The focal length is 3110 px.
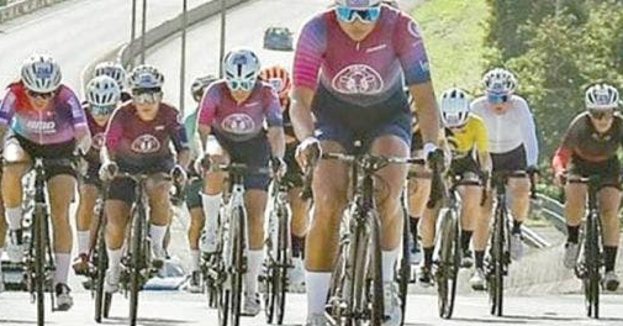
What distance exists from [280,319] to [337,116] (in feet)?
25.6

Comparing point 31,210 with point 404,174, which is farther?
point 31,210

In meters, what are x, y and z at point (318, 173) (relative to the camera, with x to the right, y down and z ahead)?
(0.04, 0.05, 15.26)

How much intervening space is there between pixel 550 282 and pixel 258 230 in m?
21.5

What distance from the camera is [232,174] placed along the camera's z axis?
74.5 ft

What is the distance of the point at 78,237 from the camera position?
26.8 metres

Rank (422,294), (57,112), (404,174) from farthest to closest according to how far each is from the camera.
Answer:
(422,294), (57,112), (404,174)

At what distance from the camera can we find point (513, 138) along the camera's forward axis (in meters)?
26.4

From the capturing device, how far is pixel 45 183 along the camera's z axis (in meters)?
22.4

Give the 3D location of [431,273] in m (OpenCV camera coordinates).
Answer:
(0.98, 0.90, 25.47)

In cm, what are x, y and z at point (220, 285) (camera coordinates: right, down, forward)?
(-65, 88, 2219)

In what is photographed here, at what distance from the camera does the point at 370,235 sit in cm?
1440

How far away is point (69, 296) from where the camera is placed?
74.5 feet

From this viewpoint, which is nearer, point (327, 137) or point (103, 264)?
point (327, 137)

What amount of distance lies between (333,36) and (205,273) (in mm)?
9212

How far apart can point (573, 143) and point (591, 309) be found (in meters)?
1.36

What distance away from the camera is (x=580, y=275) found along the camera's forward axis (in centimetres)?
2485

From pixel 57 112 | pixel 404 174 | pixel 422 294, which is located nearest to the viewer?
pixel 404 174

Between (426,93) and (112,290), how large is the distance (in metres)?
8.57

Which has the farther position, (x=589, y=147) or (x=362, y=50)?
(x=589, y=147)

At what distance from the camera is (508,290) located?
44.0 meters

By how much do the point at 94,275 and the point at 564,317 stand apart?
3.85 m

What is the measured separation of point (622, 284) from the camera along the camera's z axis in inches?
1490
